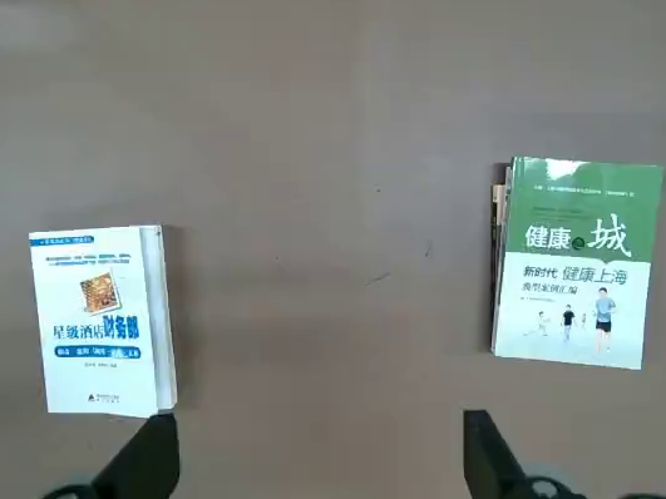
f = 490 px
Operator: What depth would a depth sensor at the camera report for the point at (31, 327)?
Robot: 66.4 cm
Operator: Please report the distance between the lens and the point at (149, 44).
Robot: 62.4 cm
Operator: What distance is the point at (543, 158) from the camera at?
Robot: 59.4 cm
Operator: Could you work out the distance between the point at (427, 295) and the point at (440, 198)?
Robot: 12.4 cm
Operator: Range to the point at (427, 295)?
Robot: 61.9 cm
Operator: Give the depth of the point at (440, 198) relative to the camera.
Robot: 60.9 cm
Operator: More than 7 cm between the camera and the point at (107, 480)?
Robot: yes
